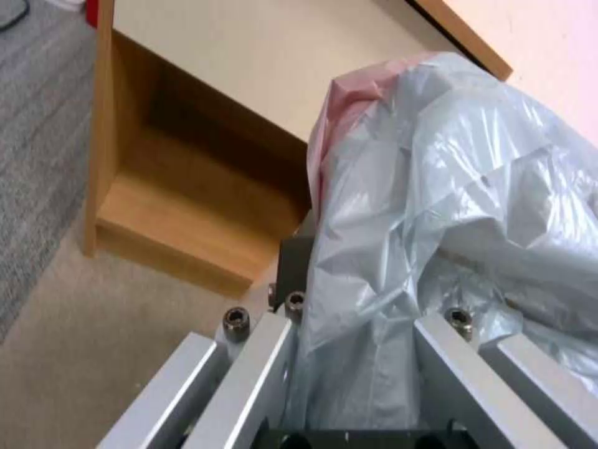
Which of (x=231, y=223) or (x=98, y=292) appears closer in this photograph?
(x=98, y=292)

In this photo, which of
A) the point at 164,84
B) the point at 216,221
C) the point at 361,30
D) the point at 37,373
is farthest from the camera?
the point at 164,84

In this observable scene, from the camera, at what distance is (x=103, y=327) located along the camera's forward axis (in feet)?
1.33

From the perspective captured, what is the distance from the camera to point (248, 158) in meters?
0.65

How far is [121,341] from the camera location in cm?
40.9

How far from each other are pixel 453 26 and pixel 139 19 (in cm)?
28.7

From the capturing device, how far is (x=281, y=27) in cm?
28.5

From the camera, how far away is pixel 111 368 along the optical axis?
387 millimetres

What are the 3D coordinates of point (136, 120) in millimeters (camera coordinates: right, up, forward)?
(-260, 125, 485)

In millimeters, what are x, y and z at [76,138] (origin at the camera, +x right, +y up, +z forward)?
(-399, 115, 541)

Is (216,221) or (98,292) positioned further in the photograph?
(216,221)

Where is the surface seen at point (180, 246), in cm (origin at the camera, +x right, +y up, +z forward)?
(-17.6, -2.4, 45.2)

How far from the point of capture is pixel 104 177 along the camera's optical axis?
40.1cm

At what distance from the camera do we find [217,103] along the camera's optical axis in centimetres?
64.5

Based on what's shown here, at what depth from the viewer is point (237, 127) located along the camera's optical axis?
672 mm

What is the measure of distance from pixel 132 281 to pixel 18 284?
13.0 cm

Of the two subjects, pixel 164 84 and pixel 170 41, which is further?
pixel 164 84

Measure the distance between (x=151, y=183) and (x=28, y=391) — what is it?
9.76 inches

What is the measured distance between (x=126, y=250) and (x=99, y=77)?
0.21m

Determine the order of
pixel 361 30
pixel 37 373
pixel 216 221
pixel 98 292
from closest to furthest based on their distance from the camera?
pixel 361 30, pixel 37 373, pixel 98 292, pixel 216 221

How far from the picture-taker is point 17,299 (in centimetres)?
37.7

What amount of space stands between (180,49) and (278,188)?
14.65 inches

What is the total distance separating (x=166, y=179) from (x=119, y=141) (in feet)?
0.30
